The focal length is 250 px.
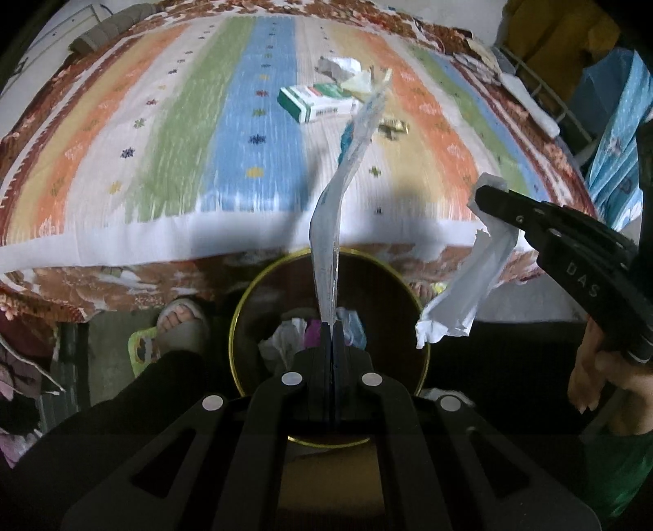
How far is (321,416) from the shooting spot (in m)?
0.067

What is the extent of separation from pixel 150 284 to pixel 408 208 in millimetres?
406

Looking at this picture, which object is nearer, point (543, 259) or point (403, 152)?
point (543, 259)

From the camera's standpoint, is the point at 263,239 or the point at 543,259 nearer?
the point at 543,259

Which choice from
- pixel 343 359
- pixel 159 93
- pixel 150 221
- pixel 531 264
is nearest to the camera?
pixel 343 359

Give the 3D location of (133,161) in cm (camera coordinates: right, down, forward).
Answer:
(-25.7, -14.2, 22.8)

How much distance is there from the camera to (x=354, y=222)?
0.950ft

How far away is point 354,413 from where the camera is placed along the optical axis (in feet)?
0.222

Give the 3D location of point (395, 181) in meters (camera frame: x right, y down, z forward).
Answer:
(0.083, -0.112, 0.299)

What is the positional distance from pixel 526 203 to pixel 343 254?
0.744 ft

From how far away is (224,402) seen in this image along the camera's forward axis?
66 millimetres

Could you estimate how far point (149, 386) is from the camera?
0.710ft

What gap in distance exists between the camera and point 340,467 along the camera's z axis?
0.239m

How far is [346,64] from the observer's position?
334mm

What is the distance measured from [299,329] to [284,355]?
0.179ft

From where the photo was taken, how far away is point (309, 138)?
29.3 centimetres

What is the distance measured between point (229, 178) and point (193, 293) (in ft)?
0.915
